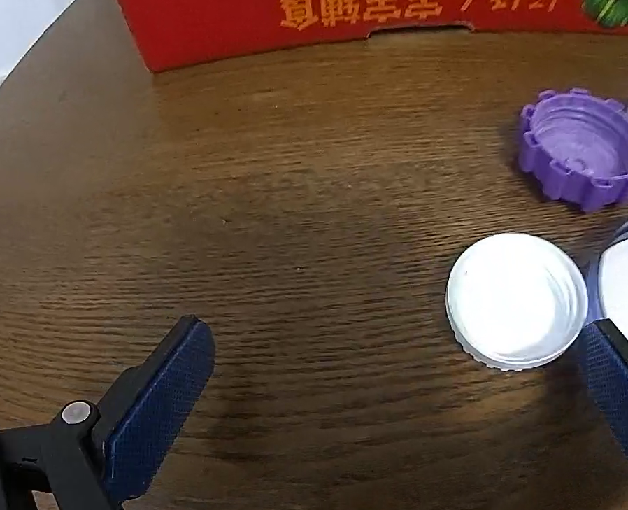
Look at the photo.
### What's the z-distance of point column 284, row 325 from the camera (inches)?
5.2

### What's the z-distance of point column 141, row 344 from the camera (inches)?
5.4

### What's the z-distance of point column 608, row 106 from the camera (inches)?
5.2

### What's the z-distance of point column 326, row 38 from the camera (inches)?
8.1

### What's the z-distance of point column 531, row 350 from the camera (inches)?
3.9

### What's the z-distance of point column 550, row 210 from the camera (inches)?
5.4

